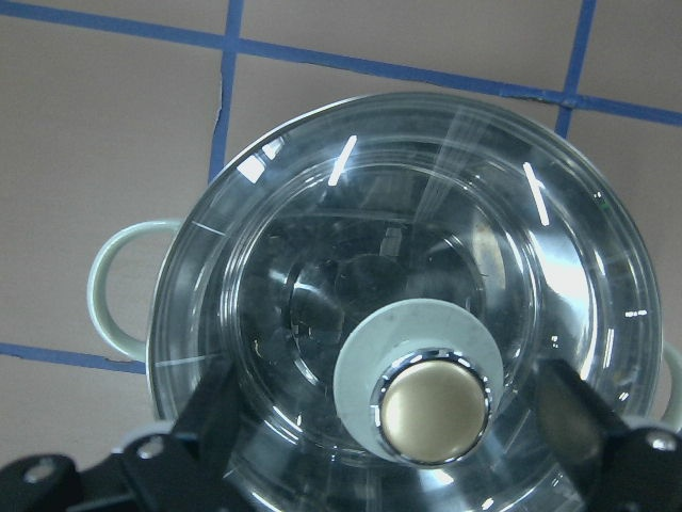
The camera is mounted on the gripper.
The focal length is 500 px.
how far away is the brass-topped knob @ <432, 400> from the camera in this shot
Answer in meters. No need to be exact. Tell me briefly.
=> The depth of the brass-topped knob @ <432, 400> is 0.17m.
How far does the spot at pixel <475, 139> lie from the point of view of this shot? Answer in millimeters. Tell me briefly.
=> The range from the camera to the spot at pixel <475, 139> is 230mm.
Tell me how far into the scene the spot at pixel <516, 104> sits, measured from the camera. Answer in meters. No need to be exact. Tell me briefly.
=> The estimated depth of the spot at pixel <516, 104> from the camera is 0.36m.
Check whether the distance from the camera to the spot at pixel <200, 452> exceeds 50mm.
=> Yes.
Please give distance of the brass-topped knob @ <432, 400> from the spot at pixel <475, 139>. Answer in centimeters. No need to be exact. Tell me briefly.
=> As the crow flies, the brass-topped knob @ <432, 400> to the spot at pixel <475, 139> is 12cm.
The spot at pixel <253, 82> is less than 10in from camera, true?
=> No.
